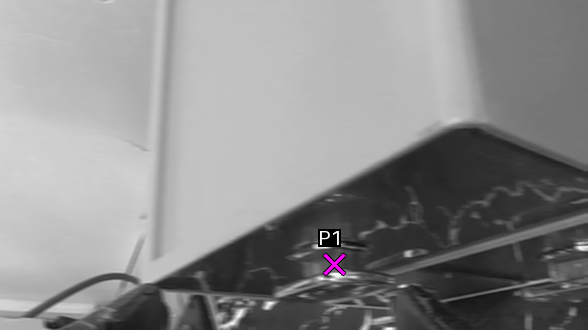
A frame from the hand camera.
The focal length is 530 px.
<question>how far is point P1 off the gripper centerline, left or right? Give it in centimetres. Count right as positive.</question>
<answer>+1.7</answer>
